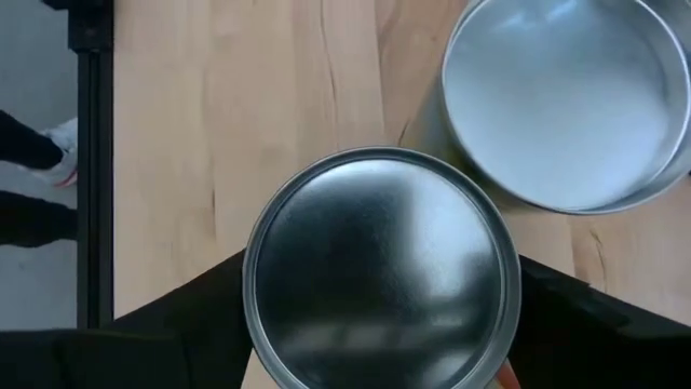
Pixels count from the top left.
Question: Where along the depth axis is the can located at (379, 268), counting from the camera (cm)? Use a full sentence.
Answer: Along the camera's viewing axis, the can located at (379, 268) is 8.1 cm out.

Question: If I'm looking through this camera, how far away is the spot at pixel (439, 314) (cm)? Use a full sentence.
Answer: From the viewpoint of this photo, the spot at pixel (439, 314) is 8.0 cm away.

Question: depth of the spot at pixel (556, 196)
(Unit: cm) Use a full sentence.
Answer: From where the picture was taken, the spot at pixel (556, 196) is about 8.7 cm away.

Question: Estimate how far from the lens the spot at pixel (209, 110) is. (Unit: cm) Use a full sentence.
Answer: From where the picture was taken, the spot at pixel (209, 110) is about 18.8 cm away.

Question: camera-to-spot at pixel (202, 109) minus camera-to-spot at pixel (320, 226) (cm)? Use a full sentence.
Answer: The offset in depth of the spot at pixel (202, 109) relative to the spot at pixel (320, 226) is 10.6 cm.

